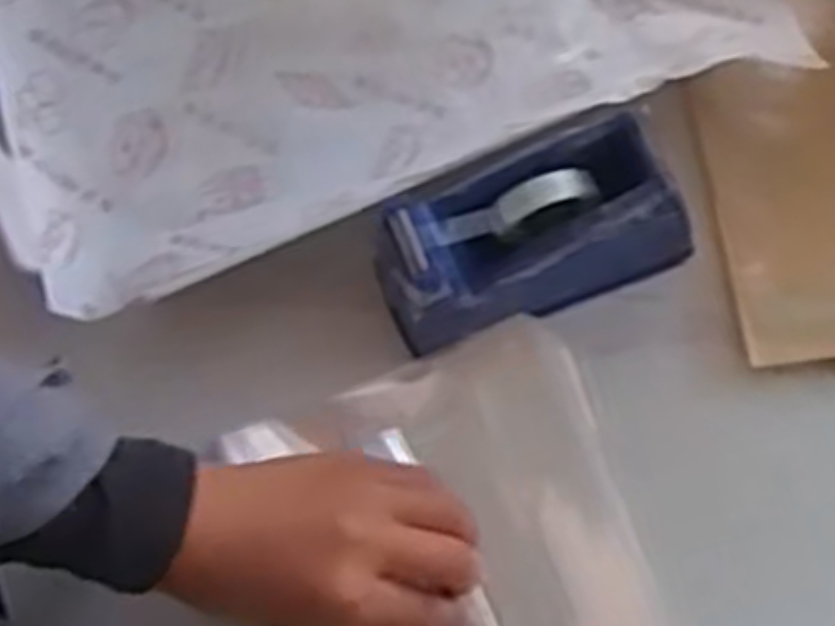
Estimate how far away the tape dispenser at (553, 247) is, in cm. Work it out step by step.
Edges: (378, 285), (667, 177)
Actual span ≈ 13.7 cm
Apparent span = √((667 - 378)² + (285 - 177)²) = 309 px
Focal length ≈ 1350 px
Depth = focal length · actual span / apparent span = 1350 · 13.7 / 309 = 59.9 cm
